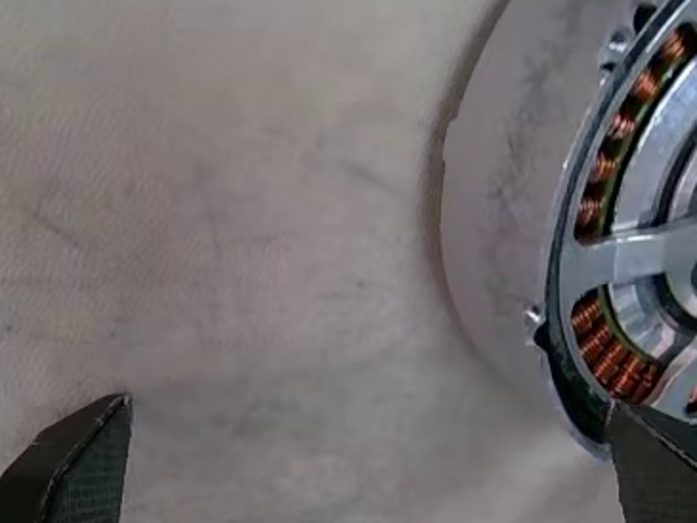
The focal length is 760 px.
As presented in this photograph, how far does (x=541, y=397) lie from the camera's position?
4.29 inches

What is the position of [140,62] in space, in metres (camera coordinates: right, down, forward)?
(-0.023, -0.022, 0.084)

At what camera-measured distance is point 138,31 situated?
8.3 centimetres

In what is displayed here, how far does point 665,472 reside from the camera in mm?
89

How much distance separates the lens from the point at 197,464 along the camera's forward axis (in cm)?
11.1

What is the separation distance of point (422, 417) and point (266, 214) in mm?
50

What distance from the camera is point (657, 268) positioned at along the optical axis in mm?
110

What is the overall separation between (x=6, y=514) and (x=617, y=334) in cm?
8.7

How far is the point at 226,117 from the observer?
0.09 m

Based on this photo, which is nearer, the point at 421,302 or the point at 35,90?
the point at 35,90

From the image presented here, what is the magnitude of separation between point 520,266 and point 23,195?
63 millimetres

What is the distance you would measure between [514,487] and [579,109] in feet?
0.28

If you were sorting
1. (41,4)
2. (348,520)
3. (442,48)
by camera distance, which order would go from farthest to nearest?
1. (348,520)
2. (442,48)
3. (41,4)

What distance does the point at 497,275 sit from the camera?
10.8 cm

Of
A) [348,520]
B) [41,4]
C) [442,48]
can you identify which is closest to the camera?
[41,4]

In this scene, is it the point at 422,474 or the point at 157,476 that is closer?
the point at 157,476

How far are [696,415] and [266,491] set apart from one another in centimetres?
7.7

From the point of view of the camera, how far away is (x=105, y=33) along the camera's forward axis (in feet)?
0.27

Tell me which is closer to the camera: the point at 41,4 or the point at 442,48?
the point at 41,4

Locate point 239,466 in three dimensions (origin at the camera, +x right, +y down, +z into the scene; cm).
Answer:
(-1.7, 3.2, 11.5)

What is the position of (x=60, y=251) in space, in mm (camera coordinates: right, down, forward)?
(-34, -1, 88)

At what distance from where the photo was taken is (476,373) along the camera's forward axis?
0.13 m
